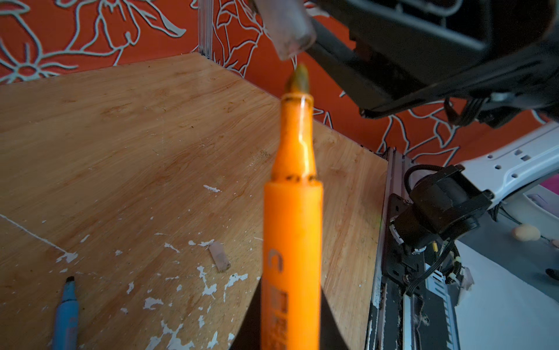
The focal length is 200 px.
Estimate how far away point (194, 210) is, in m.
0.299
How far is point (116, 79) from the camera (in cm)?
45.2
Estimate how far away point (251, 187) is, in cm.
35.9
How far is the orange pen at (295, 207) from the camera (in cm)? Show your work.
Real size: about 1.6 cm
Endpoints: (263, 206), (322, 208)
Size in pixels = sqrt((322 - 263)^2 + (208 - 206)^2) = 59 px
Depth = focal length * real size / size in pixels = 200 * 1.6 / 59 = 5.4 cm
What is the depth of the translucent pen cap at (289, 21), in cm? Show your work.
Real size: about 1.7 cm
Endpoints: (265, 31), (309, 14)
Size in pixels = sqrt((309 - 265)^2 + (31 - 14)^2) = 47 px
Depth = focal length * real size / size in pixels = 200 * 1.7 / 47 = 7.2 cm
